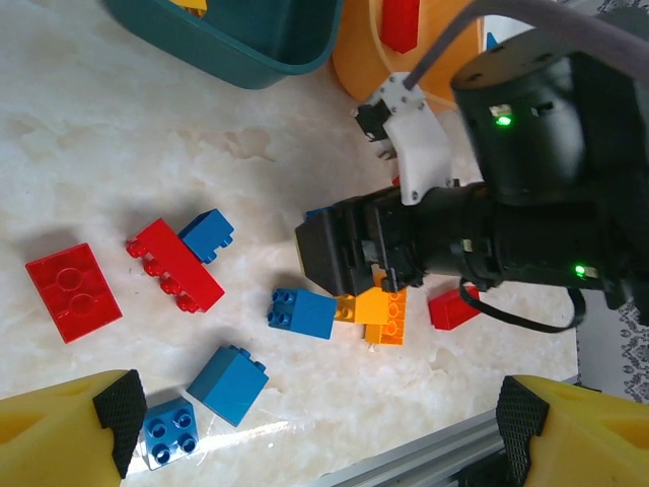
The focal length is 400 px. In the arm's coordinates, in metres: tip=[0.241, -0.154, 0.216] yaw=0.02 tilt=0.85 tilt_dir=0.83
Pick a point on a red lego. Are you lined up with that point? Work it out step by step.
Red lego: at (68, 279)
Going straight down, the gripper lands at: (123, 329)
Offset right in the image ≈ -0.034 m
Offset up in the image ≈ 0.031 m
Image right, in the arm's axes = (cos(yaw), sin(yaw)) = (cos(0.02), sin(0.02)) = (1.000, 0.020)
Image up, in the arm's axes = (-sin(yaw), cos(yaw)) = (-0.020, 1.000)
Move = offset right × image right + offset up × image up = -0.034 × (1.000, 0.020) + 0.031 × (-0.020, 1.000) = (-0.035, 0.030) m
Target = tip + move = (0.241, -0.154) + (-0.035, 0.030) = (0.206, -0.124) m
Distance to move = √((-0.035)² + 0.030²) = 0.046 m
Lined up (within 0.02 m)? 0.046 ≥ 0.02, so no
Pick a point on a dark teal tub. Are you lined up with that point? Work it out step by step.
Dark teal tub: at (254, 30)
Going straight down, the gripper lands at: (123, 329)
Offset right in the image ≈ 0.080 m
Offset up in the image ≈ 0.234 m
Image right, in the arm's axes = (cos(yaw), sin(yaw)) = (cos(0.02), sin(0.02)) = (1.000, 0.020)
Image up, in the arm's axes = (-sin(yaw), cos(yaw)) = (-0.020, 1.000)
Move = offset right × image right + offset up × image up = 0.080 × (1.000, 0.020) + 0.234 × (-0.020, 1.000) = (0.075, 0.236) m
Target = tip + move = (0.241, -0.154) + (0.075, 0.236) = (0.316, 0.082) m
Distance to move = √(0.075² + 0.236²) = 0.248 m
Lined up (within 0.02 m)? 0.248 ≥ 0.02, so no
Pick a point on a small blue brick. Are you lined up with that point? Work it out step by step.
Small blue brick: at (228, 385)
Going straight down, the gripper lands at: (123, 329)
Offset right in the image ≈ 0.059 m
Offset up in the image ≈ -0.035 m
Image right, in the arm's axes = (cos(yaw), sin(yaw)) = (cos(0.02), sin(0.02)) = (1.000, 0.020)
Image up, in the arm's axes = (-sin(yaw), cos(yaw)) = (-0.020, 1.000)
Move = offset right × image right + offset up × image up = 0.059 × (1.000, 0.020) + (-0.035) × (-0.020, 1.000) = (0.060, -0.034) m
Target = tip + move = (0.241, -0.154) + (0.060, -0.034) = (0.301, -0.188) m
Distance to move = √(0.060² + (-0.034)²) = 0.069 m
Lined up (within 0.02 m)? 0.069 ≥ 0.02, so no
